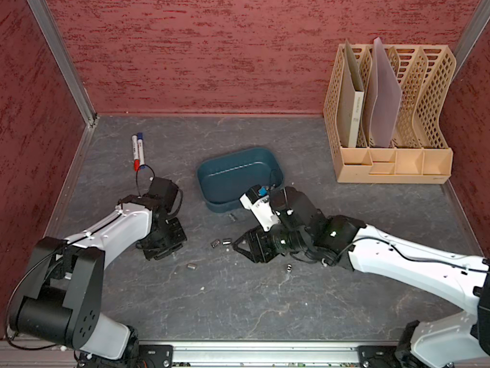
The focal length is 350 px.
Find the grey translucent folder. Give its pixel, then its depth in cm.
(383, 107), 105.0 cm
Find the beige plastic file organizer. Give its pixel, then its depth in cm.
(422, 154), 101.8 cm
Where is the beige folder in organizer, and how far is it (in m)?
(352, 91), 0.879 m
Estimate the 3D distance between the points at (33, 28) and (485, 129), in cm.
126.8
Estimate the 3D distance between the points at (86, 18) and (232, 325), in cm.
89.6
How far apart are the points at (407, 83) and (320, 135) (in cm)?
32.2
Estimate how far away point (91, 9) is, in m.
0.962
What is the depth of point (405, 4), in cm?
94.8
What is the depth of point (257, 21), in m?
0.986
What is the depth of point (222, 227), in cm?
96.3
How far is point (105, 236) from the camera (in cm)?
52.6
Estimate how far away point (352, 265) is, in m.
0.566
